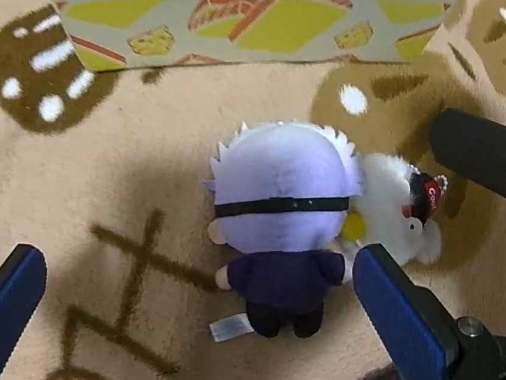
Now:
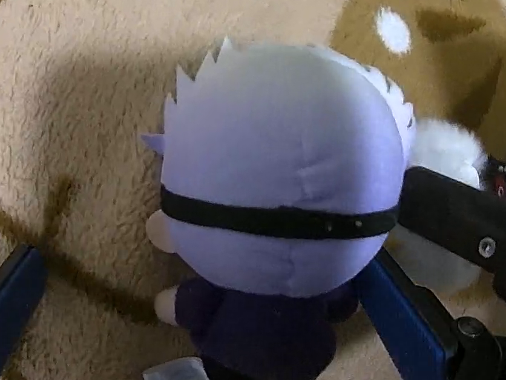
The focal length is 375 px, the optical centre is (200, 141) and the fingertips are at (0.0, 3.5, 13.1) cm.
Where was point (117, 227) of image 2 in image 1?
[190, 234]
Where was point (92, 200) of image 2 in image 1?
[174, 221]
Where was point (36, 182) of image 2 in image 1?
[138, 213]
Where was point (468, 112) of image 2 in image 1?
[414, 144]
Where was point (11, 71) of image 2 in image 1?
[113, 149]
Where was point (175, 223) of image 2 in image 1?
[221, 221]
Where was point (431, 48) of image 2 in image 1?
[384, 105]
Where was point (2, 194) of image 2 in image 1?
[115, 223]
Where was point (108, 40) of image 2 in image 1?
[173, 127]
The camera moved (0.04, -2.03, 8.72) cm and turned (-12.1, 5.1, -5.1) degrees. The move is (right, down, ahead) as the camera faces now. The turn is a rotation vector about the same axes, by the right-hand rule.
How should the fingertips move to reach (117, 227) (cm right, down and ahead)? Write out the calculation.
Match in image 1: (190, 234)
Lens distortion: small
With the camera's turn undone = (190, 234) rotated by (12.1, -5.1, 5.1) degrees = (153, 151)
Shift in y = 151 - 227 = -76 px
Pixels from centre = 151 - 141 = 10 px
Depth = (focal length * move down - pixels from centre * move ahead) / shift = (375 * (-2.03) - 10 * 8.72) / (-76) = (-761.25 - 87.2) / (-76) = -848.45 / (-76) = 11.2 cm
Right of the camera ≈ -2.6 cm
Down from the camera ≈ 2.7 cm
From the fingertips = (right, down, depth) - fingertips = (-2.6, 2.7, 11.2) - (0.0, 3.5, 13.1) = (-2.6, -0.8, -1.9) cm
Between the fingers? maybe
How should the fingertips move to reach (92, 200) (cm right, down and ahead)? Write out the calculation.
Match in image 1: (174, 221)
Lens distortion: small
With the camera's turn undone = (174, 221) rotated by (12.1, -5.1, 5.1) degrees = (138, 137)
Shift in y = 137 - 200 = -63 px
Pixels from centre = 137 - 141 = -4 px
Depth = (focal length * move down - pixels from centre * move ahead) / shift = (375 * (-2.03) - (-4) * 8.72) / (-63) = (-761.25 - (-34.88)) / (-63) = -726.37 / (-63) = 11.5 cm
Right of the camera = (x - centre x) * depth / focal length = (92 - 200) * 11.5 / 375 = -3.3 cm
Down from the camera = (y - centre y) * depth / focal length = (200 - 141) * 11.5 / 375 = 1.8 cm
From the fingertips = (right, down, depth) - fingertips = (-3.3, 1.8, 11.5) - (0.0, 3.5, 13.1) = (-3.3, -1.7, -1.6) cm
Between the fingers? no
